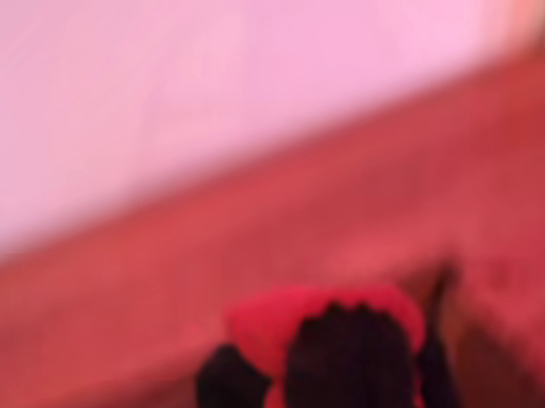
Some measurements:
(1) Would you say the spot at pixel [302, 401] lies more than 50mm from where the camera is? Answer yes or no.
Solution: Yes.
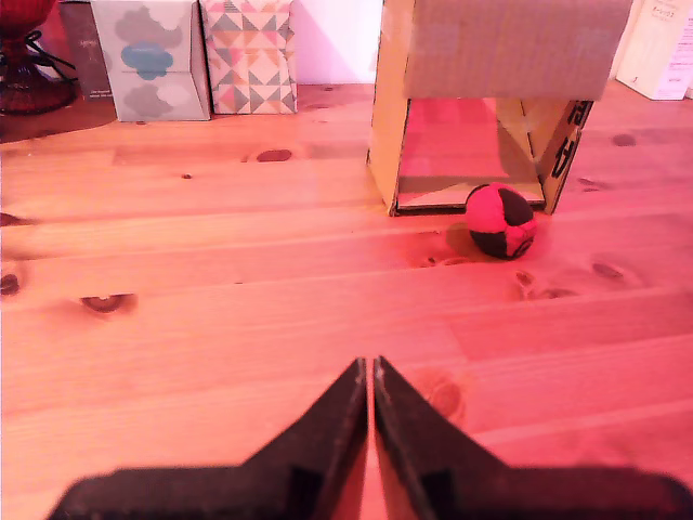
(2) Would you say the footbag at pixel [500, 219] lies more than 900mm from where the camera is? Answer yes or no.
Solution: No.
